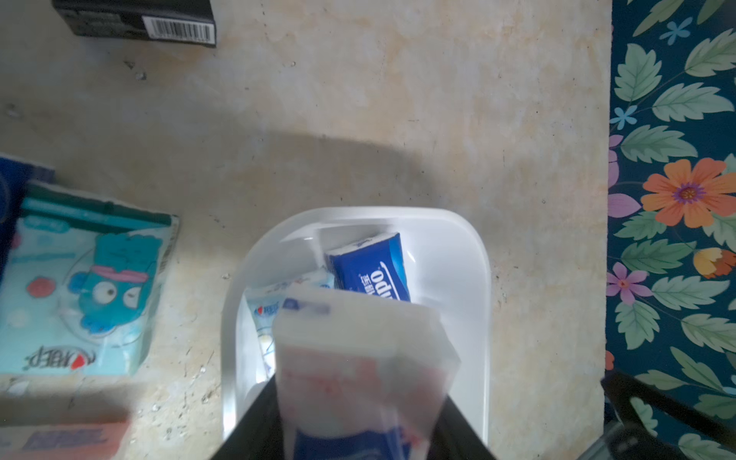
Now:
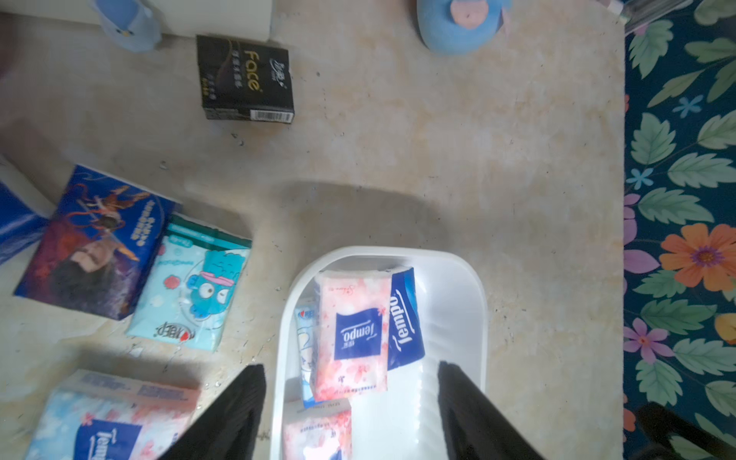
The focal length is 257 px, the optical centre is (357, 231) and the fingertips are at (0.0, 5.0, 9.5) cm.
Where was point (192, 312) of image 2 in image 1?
[85, 327]
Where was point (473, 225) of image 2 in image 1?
[461, 177]
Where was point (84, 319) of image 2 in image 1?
out of view
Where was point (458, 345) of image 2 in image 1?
[456, 318]
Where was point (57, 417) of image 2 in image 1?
out of view
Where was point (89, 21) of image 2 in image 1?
out of view
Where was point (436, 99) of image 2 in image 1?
[411, 18]
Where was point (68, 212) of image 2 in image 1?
out of view
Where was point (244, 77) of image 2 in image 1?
out of view
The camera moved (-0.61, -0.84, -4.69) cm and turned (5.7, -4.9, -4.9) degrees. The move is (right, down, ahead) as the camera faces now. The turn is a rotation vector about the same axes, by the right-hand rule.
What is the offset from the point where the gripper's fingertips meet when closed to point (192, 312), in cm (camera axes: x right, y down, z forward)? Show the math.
Match in image 1: (85, 327)
Lens distortion: small
Corrected for the turn = (85, 327) rotated by (-5.7, 4.9, 4.9) degrees = (112, 326)
Shift in x = 112 − 192 = -80 px
Pixels from centre = 112 − 357 = -245 px
Depth = (focal length × move right − pixels from centre × move ahead) / shift = (257 × (-0.61) − (-245) × (-4.69)) / (-80) = (-156.77 − 1149.05) / (-80) = -1305.82 / (-80) = 16.3 cm
Right of the camera ≈ -10.4 cm
Down from the camera ≈ 4.9 cm
From the fingertips = (right, down, depth) − fingertips = (-10.4, 4.9, 16.3) − (0.0, 5.0, 9.5) = (-10.4, -0.1, 6.8) cm
If I closed now, would that point be between the fingertips? no
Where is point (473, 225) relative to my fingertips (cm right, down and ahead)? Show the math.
Match in image 1: (461, 177)
Lens distortion: small
Corrected for the turn = (461, 177) rotated by (-5.7, 4.9, 4.9) degrees = (489, 212)
Shift in x = 489 − 473 = 16 px
Pixels from centre = 489 − 357 = 132 px
Depth = (focal length × move right − pixels from centre × move ahead) / shift = (257 × (-0.61) − 132 × (-4.69)) / 16 = (-156.77 − (-619.08)) / 16 = 462.31 / 16 = 28.9 cm
Right of the camera = (x − centre x) × depth / focal length = (473 − 357) × 28.9 / 257 = 13.0 cm
Down from the camera = (y − centre y) × depth / focal length = (225 − 231) × 28.9 / 257 = -0.7 cm
From the fingertips = (right, down, depth) − fingertips = (13.0, -0.7, 28.9) − (0.0, 5.0, 9.5) = (13.0, -5.7, 19.4) cm
If I closed now, would that point be between the fingertips? no
